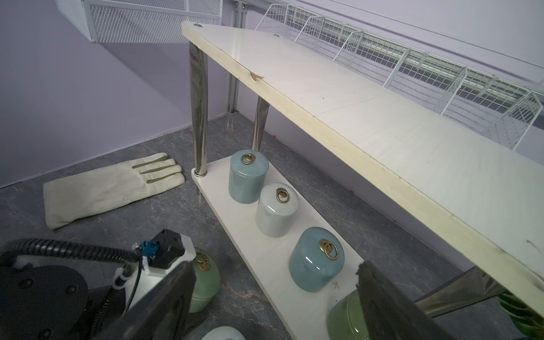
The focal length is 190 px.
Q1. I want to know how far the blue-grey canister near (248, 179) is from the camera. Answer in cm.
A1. 37.4 cm

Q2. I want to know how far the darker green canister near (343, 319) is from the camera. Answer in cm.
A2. 26.0 cm

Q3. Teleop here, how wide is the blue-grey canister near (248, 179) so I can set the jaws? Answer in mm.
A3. 71 mm

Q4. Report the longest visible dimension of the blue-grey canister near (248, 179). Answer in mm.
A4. 111 mm

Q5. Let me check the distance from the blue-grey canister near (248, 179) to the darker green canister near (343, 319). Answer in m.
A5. 0.252 m

